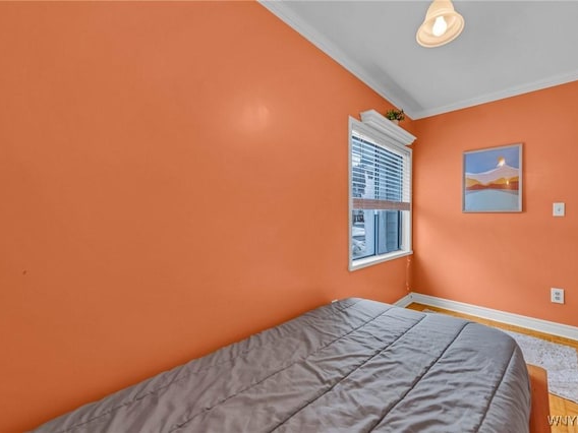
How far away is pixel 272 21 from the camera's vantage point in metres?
1.59

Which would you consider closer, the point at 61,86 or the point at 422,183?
the point at 61,86

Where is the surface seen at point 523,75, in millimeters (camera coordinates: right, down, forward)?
(2193, -1320, 2453)

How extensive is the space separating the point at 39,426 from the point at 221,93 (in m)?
1.45

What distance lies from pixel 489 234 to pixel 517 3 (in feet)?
6.85

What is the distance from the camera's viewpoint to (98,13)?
922mm

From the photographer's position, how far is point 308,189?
6.00 feet

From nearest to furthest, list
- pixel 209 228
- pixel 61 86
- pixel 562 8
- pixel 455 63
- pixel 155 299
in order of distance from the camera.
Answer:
pixel 61 86 < pixel 155 299 < pixel 209 228 < pixel 562 8 < pixel 455 63

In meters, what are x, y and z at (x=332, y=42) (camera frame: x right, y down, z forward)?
(0.33, -1.35, 1.99)

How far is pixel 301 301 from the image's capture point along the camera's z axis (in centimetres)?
176

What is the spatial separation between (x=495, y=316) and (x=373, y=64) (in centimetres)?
288

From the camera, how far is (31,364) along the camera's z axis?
781mm

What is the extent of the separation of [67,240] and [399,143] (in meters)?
3.08

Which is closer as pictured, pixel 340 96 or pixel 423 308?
pixel 340 96

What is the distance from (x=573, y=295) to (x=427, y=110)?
7.78ft

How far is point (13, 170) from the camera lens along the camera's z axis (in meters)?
0.76

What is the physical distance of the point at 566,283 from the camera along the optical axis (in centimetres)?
248

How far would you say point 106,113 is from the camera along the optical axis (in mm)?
932

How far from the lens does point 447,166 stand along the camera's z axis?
10.1ft

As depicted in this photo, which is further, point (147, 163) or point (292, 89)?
point (292, 89)

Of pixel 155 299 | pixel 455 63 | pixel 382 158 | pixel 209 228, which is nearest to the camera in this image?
pixel 155 299

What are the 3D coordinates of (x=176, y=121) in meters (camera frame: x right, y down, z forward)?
(-0.50, -0.42, 1.13)

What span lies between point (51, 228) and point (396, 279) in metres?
3.10
